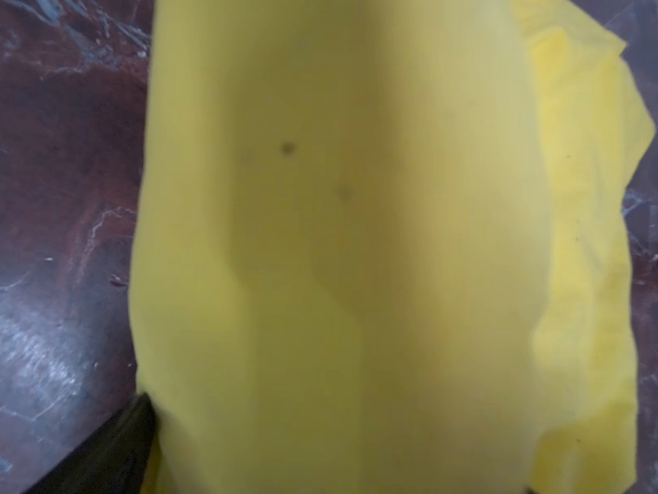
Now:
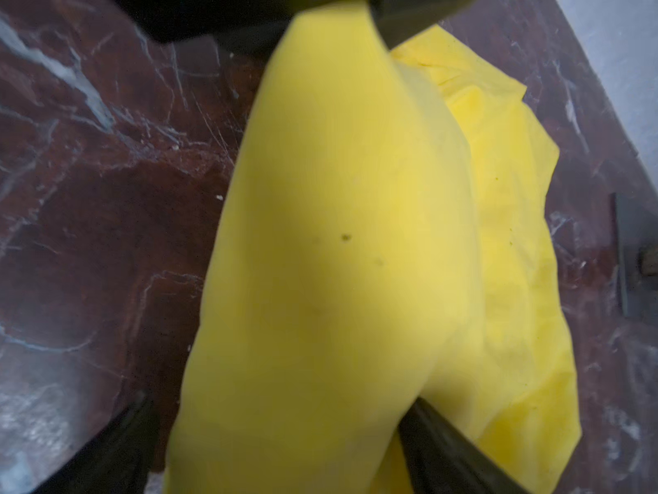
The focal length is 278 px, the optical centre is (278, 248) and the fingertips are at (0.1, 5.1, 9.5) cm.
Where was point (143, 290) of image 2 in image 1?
[92, 228]
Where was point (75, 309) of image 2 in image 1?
[5, 242]
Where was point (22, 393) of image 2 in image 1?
out of view
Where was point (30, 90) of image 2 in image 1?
out of view
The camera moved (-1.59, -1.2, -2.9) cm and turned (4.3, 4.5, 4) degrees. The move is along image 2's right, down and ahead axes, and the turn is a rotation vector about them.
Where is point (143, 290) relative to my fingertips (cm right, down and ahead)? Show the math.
In image 1: (92, 228)
Lens distortion: small
Corrected for the turn = (92, 228) rotated by (-4.3, -4.5, -4) degrees = (58, 263)
Disparity in x = 58 − 143 = -85 px
Pixels from centre = 58 − 278 = -220 px
Depth = (focal length × move right − pixels from centre × move ahead) ÷ disparity = (278 × (-1.59) − (-220) × (-2.9)) ÷ (-85) = (-442.02 − 638) ÷ (-85) = -1080.02 ÷ (-85) = 12.7 cm
Right of the camera = (x − centre x) × depth ÷ focal length = (143 − 278) × 12.7 ÷ 278 = -6.2 cm
Down from the camera = (y − centre y) × depth ÷ focal length = (290 − 248) × 12.7 ÷ 278 = 1.9 cm
Offset = (right, down, depth) − fingertips = (-6.2, 1.9, 12.7) − (0.1, 5.1, 9.5) = (-6.3, -3.2, 3.2) cm
Between the fingers? no
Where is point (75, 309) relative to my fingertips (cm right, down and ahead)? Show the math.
In image 1: (5, 242)
Lens distortion: small
Corrected for the turn = (5, 242) rotated by (-4.3, -4.5, -4) degrees = (-42, 285)
Disparity in x = -42 − 75 = -117 px
Pixels from centre = -42 − 278 = -320 px
Depth = (focal length × move right − pixels from centre × move ahead) ÷ disparity = (278 × (-1.59) − (-320) × (-2.9)) ÷ (-117) = (-442.02 − 928) ÷ (-117) = -1370.02 ÷ (-117) = 11.7 cm
Right of the camera ≈ -8.5 cm
Down from the camera ≈ 2.4 cm
Offset = (right, down, depth) − fingertips = (-8.5, 2.4, 11.7) − (0.1, 5.1, 9.5) = (-8.6, -2.7, 2.2) cm
Between the fingers? no
